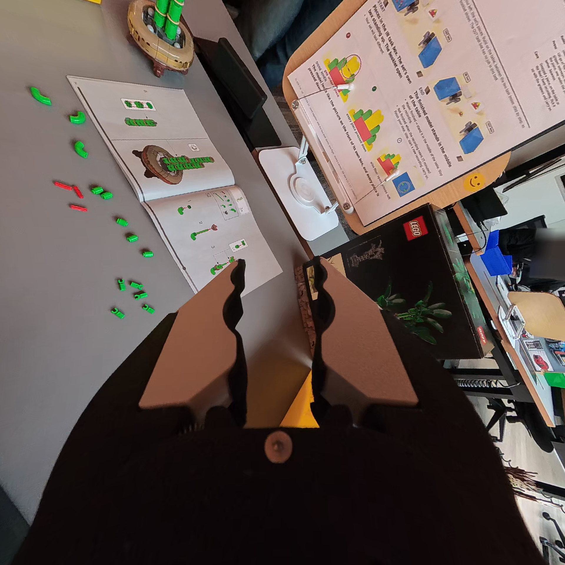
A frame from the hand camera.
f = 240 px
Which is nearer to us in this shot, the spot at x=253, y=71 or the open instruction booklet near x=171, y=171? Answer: the open instruction booklet near x=171, y=171
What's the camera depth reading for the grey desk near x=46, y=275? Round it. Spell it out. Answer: twenty-six centimetres
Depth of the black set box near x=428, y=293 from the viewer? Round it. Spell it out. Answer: thirty centimetres
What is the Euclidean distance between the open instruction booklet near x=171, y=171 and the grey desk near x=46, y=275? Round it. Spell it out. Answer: twenty-two centimetres
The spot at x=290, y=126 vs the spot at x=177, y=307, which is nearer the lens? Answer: the spot at x=177, y=307
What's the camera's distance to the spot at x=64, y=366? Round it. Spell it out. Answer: twenty-five centimetres
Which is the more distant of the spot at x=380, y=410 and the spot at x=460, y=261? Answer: the spot at x=460, y=261
